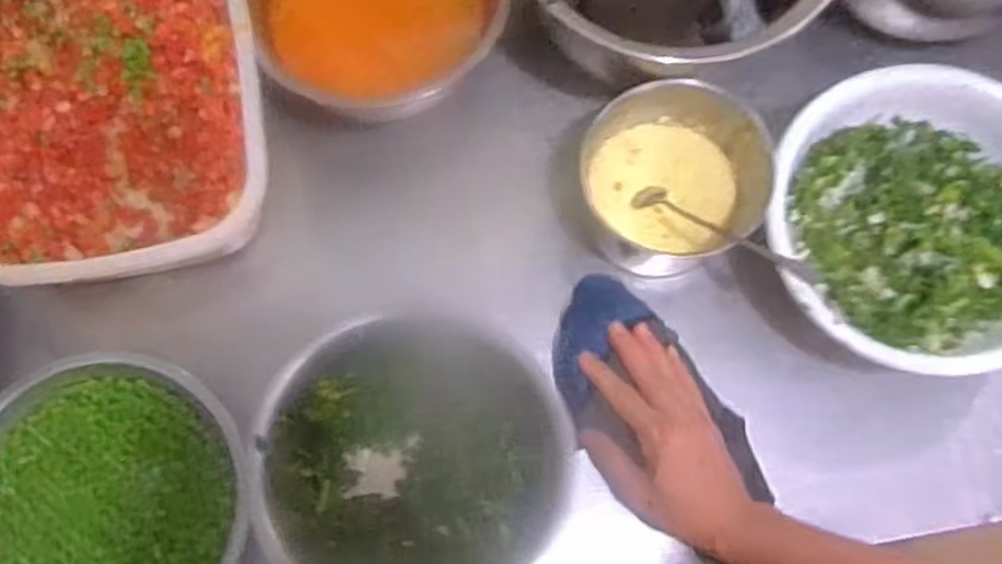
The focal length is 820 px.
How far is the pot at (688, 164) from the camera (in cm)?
69.8
